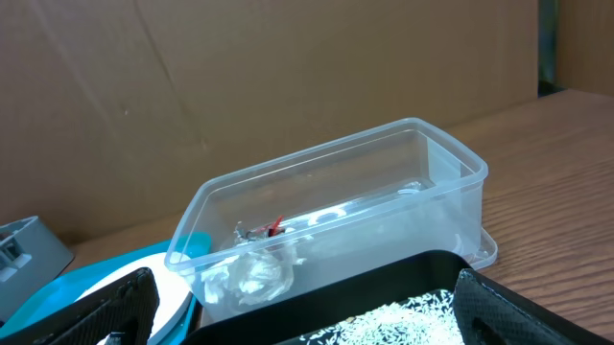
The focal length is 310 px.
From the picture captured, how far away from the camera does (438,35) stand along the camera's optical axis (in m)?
0.560

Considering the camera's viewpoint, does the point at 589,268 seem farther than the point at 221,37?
No

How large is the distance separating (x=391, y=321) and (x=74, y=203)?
0.656 metres

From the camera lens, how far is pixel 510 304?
0.230 feet

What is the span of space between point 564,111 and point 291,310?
580mm

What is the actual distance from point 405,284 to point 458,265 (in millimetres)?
51

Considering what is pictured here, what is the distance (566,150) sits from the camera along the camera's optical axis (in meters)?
0.435

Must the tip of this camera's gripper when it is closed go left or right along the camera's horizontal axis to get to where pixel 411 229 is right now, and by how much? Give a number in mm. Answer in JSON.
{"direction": "right", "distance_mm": 101}

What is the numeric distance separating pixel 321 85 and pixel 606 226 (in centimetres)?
43.7

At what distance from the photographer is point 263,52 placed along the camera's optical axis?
54.4 cm

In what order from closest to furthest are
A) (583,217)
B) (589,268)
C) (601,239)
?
(589,268), (601,239), (583,217)

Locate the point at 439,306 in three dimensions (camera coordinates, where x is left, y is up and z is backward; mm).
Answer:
(-123, -122, -280)

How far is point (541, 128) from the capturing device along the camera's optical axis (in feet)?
1.671

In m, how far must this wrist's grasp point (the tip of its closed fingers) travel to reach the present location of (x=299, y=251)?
0.201

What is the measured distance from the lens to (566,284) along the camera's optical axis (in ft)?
0.872

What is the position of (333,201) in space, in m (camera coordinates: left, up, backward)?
(-0.044, -0.046, -0.473)

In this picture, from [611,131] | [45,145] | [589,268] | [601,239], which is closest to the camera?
[589,268]

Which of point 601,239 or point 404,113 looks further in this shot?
point 404,113

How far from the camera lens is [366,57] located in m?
0.564

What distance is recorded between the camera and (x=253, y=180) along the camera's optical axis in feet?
1.464

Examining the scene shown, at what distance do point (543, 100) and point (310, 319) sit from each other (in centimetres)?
62.4

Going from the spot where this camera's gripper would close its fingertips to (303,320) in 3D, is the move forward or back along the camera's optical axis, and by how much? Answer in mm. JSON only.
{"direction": "forward", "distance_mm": 198}

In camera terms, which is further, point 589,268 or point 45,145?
point 45,145

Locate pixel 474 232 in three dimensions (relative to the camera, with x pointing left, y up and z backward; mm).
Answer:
(-168, -60, -304)

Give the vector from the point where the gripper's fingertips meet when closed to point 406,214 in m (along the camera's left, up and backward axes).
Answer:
(-0.093, -0.004, -0.189)

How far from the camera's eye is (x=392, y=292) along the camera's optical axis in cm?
29.4

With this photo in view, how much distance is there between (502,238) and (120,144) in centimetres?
63.0
